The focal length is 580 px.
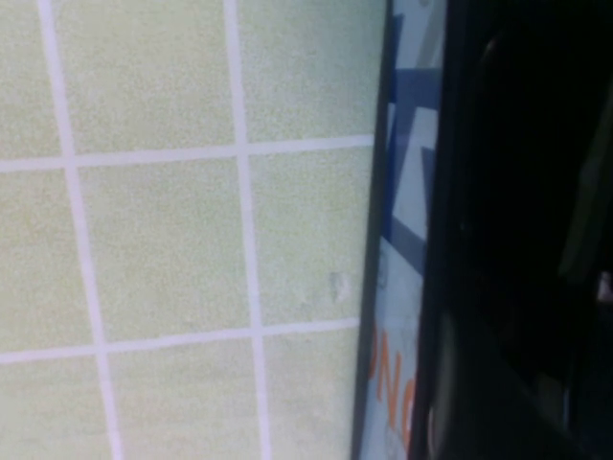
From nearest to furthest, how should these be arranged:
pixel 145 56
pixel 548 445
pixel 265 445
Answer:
pixel 548 445 < pixel 145 56 < pixel 265 445

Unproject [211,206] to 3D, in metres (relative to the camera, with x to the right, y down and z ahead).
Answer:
(-0.023, -0.009, 0.142)

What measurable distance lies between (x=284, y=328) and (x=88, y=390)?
0.172 ft

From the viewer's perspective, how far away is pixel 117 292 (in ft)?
0.47

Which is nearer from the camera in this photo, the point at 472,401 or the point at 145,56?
the point at 472,401

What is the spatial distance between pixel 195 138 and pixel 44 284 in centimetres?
5.1

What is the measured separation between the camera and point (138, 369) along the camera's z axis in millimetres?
150

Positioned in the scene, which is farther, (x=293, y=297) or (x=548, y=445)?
(x=293, y=297)

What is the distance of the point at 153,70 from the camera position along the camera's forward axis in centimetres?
13.3

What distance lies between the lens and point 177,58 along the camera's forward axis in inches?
5.22

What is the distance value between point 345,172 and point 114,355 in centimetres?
7.5

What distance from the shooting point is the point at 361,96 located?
13.9 centimetres

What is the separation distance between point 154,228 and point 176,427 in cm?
5.5

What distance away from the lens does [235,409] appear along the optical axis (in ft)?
0.51

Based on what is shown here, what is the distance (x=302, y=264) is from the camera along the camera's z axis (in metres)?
0.15

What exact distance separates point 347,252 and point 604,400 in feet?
0.22

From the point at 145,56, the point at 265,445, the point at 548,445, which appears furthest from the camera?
the point at 265,445

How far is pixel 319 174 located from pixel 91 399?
0.08m

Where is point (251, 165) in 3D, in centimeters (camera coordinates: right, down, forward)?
(-1.3, -1.9, 14.1)

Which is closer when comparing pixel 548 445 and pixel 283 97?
pixel 548 445

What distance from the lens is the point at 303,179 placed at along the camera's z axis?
14.3cm

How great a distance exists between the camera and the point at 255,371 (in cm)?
15.5

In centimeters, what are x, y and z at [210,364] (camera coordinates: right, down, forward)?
(-2.5, 3.2, 15.3)
